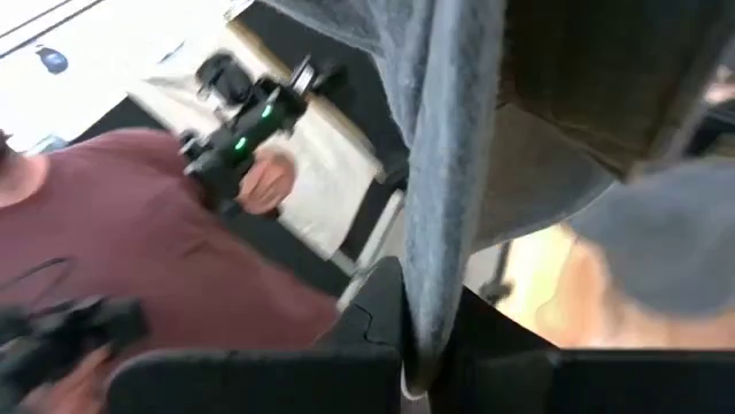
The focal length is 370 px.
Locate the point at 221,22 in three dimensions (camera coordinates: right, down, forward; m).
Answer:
(-1.059, -1.342, 2.638)

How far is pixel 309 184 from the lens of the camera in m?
2.468

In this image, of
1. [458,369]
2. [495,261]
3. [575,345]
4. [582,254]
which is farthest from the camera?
[495,261]

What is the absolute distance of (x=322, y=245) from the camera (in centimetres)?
240.9

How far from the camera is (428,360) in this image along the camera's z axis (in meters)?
0.075

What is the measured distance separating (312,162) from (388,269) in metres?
2.476

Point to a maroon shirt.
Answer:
(126, 230)

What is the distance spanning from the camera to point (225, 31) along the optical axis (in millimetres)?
2527

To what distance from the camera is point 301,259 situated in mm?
2303

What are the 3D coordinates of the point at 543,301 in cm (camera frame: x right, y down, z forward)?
(26.8, 14.1, 56.5)

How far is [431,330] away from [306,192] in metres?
2.401

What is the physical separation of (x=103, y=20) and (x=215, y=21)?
0.675m

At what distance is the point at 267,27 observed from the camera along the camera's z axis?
2.702m

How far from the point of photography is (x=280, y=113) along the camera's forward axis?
0.583m

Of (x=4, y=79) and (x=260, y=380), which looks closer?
(x=260, y=380)

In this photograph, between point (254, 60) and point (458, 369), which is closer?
point (458, 369)

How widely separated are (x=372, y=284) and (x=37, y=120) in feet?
8.615

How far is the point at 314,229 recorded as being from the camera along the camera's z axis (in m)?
2.406
